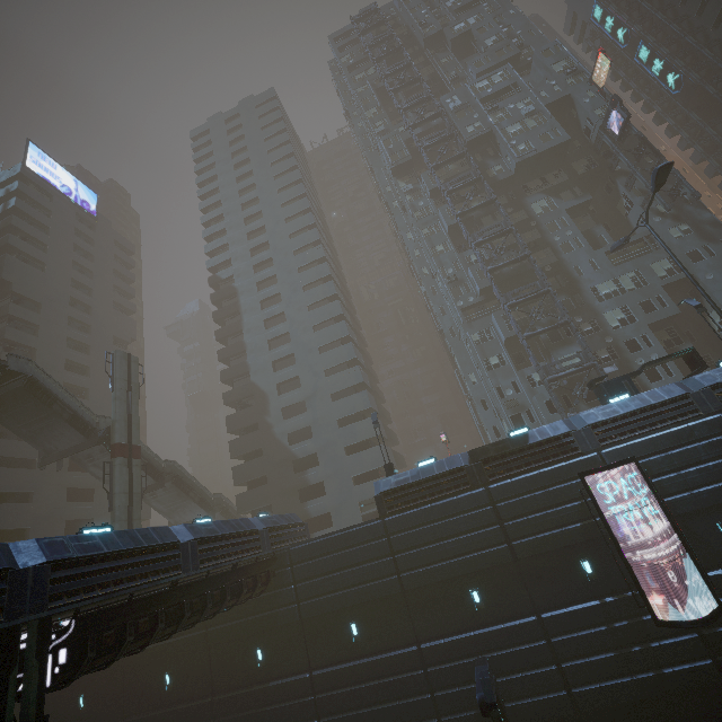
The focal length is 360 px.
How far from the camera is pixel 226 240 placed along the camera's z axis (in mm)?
52344

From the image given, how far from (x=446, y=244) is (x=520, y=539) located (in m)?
32.9

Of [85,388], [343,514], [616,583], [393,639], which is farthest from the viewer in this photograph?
[85,388]

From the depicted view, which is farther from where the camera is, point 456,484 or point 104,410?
point 104,410

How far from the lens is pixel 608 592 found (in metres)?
16.8

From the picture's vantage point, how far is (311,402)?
4000cm

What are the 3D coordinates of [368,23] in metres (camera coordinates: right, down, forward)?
(1.15, -53.06, 56.69)

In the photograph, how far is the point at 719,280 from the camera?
32625 mm

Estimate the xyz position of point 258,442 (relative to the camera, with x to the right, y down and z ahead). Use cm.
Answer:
(-1130, 906, 3997)

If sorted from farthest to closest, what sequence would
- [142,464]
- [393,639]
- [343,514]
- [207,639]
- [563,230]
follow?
1. [563,230]
2. [343,514]
3. [142,464]
4. [207,639]
5. [393,639]

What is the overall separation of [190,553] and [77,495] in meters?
30.3

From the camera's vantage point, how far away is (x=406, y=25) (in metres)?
57.5

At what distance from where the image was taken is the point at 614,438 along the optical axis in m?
19.0

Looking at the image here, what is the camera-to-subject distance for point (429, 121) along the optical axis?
46.2 metres

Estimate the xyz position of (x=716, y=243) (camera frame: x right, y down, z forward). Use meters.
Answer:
(33.24, -11.01, 33.72)

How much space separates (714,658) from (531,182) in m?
42.6

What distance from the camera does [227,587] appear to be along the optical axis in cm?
1681

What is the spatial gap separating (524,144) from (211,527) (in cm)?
4654

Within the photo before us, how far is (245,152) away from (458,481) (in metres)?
60.1

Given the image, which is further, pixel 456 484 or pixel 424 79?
pixel 424 79

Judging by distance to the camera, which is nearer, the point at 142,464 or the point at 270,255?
the point at 142,464

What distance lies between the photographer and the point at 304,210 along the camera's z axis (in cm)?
5025

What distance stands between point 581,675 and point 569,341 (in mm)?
24995
